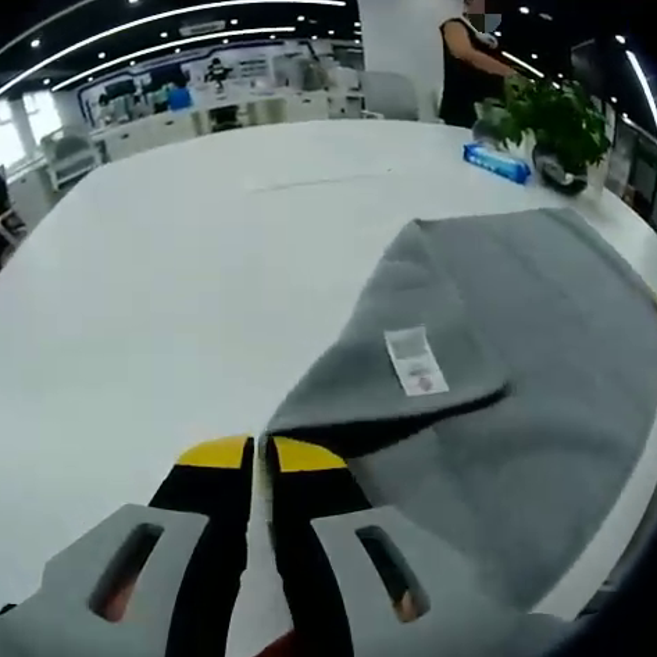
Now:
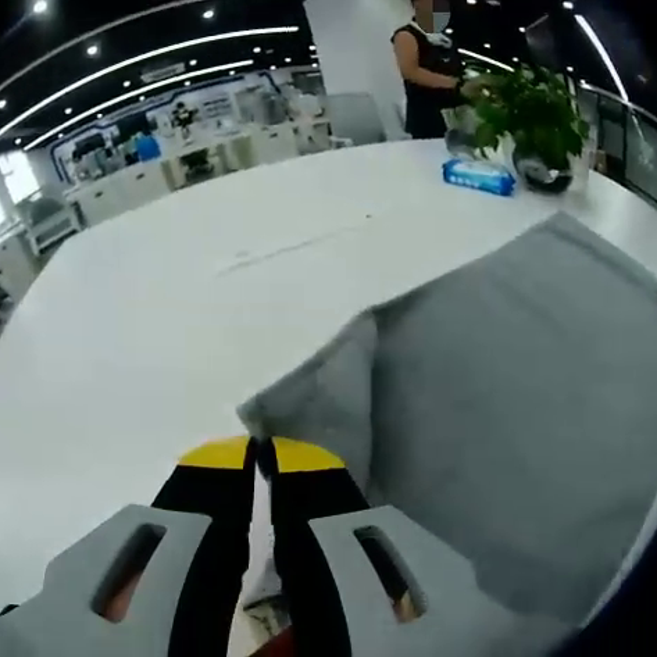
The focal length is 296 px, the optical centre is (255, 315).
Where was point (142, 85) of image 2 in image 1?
[179, 38]
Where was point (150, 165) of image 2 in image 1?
[180, 114]
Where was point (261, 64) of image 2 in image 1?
[303, 33]
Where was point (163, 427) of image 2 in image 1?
[183, 298]
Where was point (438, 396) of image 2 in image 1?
[433, 300]
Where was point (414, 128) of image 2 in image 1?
[447, 115]
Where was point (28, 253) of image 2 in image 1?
[47, 187]
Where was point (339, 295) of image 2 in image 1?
[353, 219]
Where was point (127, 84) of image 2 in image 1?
[164, 35]
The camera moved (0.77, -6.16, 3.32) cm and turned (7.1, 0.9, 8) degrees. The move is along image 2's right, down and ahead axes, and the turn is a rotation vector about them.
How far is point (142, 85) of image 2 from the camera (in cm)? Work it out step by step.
Same point in image 1: (179, 38)
Lens distortion: too large to triangulate
Depth ≈ 410.1 cm
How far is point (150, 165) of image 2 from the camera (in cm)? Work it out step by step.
Same point in image 1: (180, 114)
Lens distortion: too large to triangulate
Depth ≈ 206.9 cm
